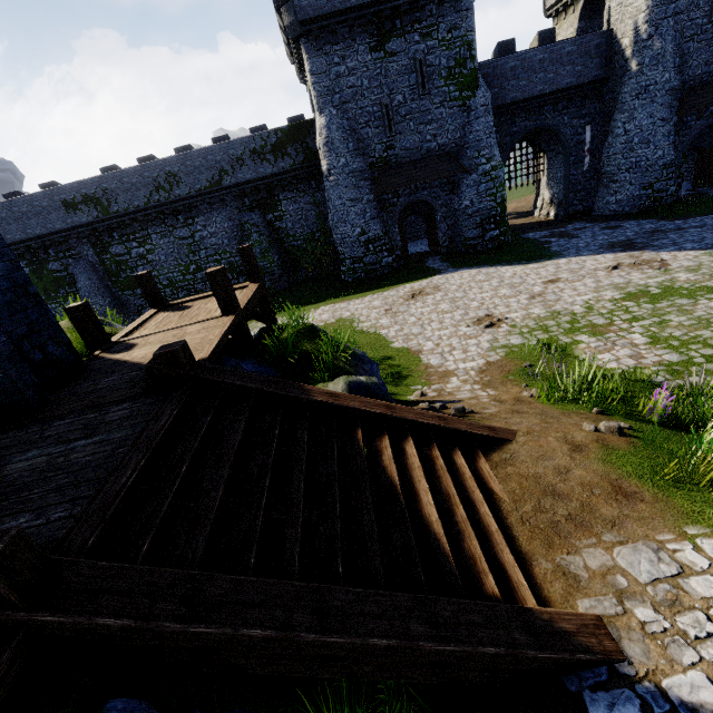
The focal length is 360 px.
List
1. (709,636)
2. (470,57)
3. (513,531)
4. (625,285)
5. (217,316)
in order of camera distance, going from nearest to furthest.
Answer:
(709,636) < (513,531) < (217,316) < (625,285) < (470,57)

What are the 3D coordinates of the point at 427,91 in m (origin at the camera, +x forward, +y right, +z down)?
(21.25, 4.22, -15.77)

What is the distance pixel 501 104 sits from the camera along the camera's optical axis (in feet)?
79.6

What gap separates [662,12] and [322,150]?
69.2 feet

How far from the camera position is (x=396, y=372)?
11914 mm

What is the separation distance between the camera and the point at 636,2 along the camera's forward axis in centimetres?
2111

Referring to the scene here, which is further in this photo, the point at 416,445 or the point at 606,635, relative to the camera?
the point at 416,445

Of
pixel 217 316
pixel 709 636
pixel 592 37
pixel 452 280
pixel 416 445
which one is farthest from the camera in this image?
pixel 592 37

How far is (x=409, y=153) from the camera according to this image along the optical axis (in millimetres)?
22688

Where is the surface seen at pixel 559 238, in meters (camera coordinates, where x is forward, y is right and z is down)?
(22.72, 12.96, -7.49)

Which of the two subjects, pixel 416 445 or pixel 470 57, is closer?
pixel 416 445

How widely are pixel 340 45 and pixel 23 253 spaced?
26.3 metres

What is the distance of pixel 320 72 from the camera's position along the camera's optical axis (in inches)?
809

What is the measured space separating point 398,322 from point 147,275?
31.4 feet

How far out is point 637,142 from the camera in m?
22.9

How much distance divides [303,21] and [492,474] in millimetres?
24641

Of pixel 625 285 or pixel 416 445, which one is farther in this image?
pixel 625 285

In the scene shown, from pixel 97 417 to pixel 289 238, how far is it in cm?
2471

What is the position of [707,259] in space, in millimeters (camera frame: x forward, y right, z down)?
(14133, 13934, -3864)

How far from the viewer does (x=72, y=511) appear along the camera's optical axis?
309cm

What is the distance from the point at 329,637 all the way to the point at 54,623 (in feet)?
5.62

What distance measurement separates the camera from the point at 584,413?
7047mm

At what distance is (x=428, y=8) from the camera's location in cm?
1969
